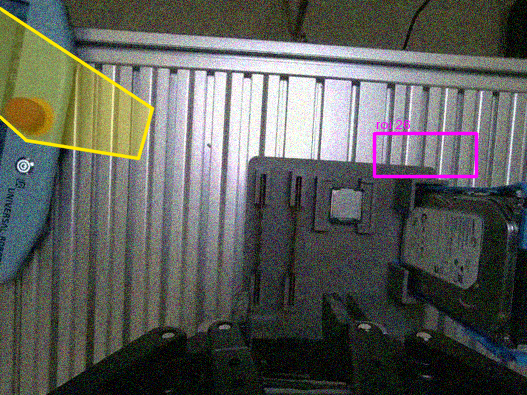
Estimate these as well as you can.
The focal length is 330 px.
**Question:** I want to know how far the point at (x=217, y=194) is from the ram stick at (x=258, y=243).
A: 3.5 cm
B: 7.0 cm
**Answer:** B

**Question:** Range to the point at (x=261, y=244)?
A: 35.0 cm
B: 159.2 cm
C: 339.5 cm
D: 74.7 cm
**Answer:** A

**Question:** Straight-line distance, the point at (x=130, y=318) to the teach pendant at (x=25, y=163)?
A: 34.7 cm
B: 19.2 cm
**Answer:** B

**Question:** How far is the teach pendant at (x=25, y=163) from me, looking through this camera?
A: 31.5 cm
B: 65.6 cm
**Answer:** A

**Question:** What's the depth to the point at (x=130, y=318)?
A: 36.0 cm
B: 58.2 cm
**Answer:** A

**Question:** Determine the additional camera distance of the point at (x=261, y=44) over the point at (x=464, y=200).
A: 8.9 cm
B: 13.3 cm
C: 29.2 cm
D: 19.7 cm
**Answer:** A

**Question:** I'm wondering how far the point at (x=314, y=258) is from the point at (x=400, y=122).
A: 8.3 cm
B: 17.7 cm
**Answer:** B

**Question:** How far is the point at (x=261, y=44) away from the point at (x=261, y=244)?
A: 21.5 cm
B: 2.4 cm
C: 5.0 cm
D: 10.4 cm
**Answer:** A

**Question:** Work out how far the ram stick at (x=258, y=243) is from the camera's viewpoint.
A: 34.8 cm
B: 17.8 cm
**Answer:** A

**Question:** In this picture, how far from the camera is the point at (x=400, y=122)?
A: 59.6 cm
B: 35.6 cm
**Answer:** B

